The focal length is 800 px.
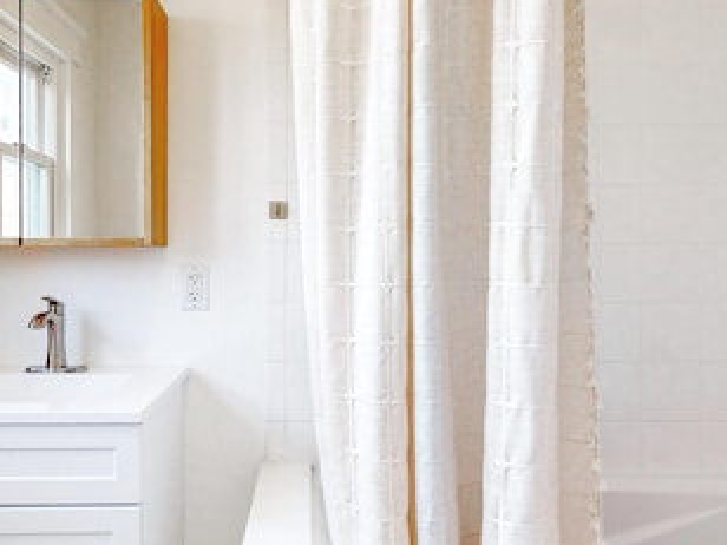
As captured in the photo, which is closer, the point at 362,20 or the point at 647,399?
the point at 362,20

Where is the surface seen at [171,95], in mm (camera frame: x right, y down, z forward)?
(-490, -453, 2042)

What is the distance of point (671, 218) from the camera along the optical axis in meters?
2.03

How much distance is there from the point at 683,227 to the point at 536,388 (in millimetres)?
1174

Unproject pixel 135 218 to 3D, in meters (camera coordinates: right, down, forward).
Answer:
(-0.54, -0.13, 1.92)

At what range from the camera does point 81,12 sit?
6.22ft

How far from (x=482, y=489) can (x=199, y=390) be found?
109cm

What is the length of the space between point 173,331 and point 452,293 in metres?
1.08

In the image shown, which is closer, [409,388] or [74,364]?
[409,388]

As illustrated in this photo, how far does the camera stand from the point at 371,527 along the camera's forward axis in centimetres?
111

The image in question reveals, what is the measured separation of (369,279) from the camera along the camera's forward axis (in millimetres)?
1096

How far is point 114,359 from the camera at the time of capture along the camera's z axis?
206 centimetres

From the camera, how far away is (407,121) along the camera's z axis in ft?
3.56

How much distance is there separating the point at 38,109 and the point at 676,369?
1.70 m

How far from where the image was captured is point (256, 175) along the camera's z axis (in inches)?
80.7

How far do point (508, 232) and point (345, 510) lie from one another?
46 centimetres

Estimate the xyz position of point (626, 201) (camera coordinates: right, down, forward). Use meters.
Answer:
(0.67, -0.18, 2.03)

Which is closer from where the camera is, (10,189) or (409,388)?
(409,388)

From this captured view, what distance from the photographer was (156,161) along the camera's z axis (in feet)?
6.40

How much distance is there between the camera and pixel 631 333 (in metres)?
2.04

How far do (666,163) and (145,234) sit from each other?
1.31m
